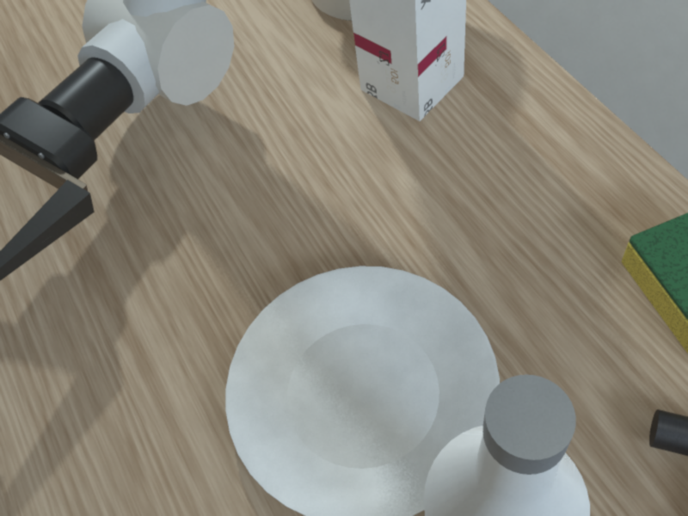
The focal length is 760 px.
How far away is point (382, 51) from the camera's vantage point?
2.242 ft

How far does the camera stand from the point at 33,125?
1.988 ft

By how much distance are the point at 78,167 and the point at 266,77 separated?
24.2 cm

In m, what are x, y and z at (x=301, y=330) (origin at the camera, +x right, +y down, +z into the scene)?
(-0.034, 0.059, 0.610)

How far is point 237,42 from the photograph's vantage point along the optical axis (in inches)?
31.98

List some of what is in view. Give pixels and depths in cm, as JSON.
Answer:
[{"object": "plate", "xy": [356, 390], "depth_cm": 58.3}]

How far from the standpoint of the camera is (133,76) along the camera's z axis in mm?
646

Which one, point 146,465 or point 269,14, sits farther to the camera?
point 269,14

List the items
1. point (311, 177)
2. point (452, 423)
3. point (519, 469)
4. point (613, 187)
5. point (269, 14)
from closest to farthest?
1. point (519, 469)
2. point (452, 423)
3. point (613, 187)
4. point (311, 177)
5. point (269, 14)

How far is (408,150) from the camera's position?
27.89 inches

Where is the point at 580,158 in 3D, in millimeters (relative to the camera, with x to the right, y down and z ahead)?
(213, -90, 682)

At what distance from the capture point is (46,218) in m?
0.575

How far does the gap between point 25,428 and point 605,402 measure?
1.477ft

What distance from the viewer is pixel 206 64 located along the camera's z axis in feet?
2.292

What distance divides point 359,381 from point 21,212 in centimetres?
37.3

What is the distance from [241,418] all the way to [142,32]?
34.1 cm

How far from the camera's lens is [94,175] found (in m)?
0.734

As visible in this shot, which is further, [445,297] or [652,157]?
[652,157]
